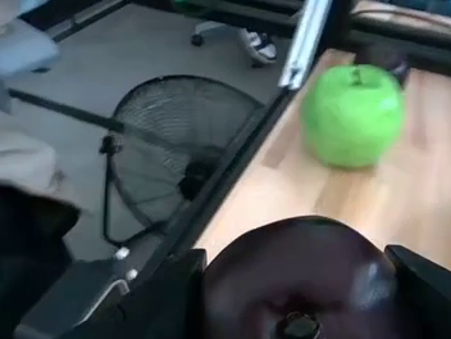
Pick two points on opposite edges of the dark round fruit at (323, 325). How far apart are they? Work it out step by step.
Actual size ≈ 4.1 cm
Endpoints: (203, 325), (417, 325)
Apparent size = 417 - 203 = 214 px
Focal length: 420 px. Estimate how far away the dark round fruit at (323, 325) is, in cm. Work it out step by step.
Depth = focal length × actual size / apparent size = 420 × 4.1 / 214 = 8.0 cm
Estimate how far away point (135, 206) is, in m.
1.18
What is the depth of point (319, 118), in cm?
30.7
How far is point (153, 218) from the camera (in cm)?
121.9
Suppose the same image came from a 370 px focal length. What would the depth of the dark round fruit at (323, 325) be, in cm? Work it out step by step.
Depth = focal length × actual size / apparent size = 370 × 4.1 / 214 = 7.1 cm
